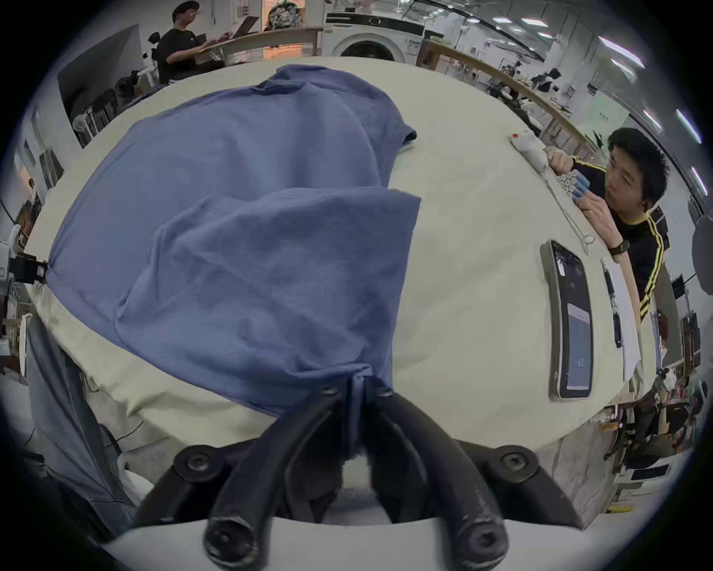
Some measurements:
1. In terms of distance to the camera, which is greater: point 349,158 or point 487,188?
point 487,188
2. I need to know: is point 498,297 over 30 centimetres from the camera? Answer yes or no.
no
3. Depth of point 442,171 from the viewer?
19.3 centimetres
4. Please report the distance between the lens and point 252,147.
16.1 centimetres
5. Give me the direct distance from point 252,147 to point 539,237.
32.0 centimetres
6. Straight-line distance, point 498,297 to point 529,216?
14.0 centimetres
